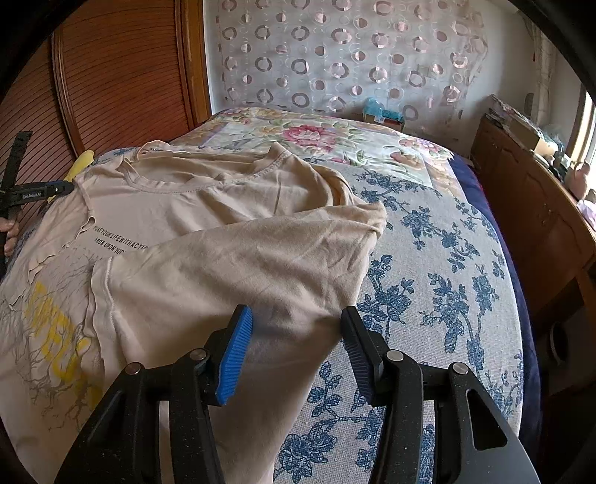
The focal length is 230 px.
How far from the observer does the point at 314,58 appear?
4.275 ft

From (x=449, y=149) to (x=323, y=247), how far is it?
2067 millimetres

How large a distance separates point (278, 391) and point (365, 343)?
46 millimetres

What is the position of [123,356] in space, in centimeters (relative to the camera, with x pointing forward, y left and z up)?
(9.0, 9.5, -5.6)

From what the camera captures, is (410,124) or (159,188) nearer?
(159,188)

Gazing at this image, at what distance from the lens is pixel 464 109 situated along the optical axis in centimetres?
118.7

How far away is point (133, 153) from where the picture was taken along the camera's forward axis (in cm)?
24.0

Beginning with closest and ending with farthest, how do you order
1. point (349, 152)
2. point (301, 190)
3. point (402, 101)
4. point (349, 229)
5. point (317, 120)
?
point (349, 229)
point (301, 190)
point (349, 152)
point (317, 120)
point (402, 101)

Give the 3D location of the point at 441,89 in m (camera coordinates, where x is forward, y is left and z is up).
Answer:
(1.161, -1.120, 1.268)

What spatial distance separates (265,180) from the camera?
0.188 meters

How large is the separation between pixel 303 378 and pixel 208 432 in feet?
0.195

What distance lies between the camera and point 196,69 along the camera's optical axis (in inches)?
54.35

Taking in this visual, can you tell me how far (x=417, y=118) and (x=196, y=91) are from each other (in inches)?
74.84

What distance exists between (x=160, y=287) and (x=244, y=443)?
96 millimetres

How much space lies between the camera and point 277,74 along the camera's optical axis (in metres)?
1.471

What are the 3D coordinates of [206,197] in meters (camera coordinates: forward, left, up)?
(0.173, 0.073, 0.046)

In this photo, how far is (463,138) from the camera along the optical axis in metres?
1.369

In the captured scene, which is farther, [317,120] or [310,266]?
[317,120]

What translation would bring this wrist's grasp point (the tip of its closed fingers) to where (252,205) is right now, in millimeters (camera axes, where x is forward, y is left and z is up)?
(40, 34, 73)

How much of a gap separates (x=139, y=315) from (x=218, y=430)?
7.5 centimetres

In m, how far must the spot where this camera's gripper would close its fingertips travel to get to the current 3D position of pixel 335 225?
0.060

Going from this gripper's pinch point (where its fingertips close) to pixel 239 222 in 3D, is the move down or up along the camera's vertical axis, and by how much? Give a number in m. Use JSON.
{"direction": "up", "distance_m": 0.057}

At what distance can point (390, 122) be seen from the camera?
4.481 ft

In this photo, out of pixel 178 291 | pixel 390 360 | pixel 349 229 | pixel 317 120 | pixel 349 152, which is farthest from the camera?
pixel 317 120

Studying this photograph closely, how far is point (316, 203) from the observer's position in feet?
0.564

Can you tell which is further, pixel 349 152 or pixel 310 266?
pixel 349 152

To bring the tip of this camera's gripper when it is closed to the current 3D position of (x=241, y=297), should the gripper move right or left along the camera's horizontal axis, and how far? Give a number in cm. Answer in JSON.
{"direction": "left", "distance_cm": 3.0}
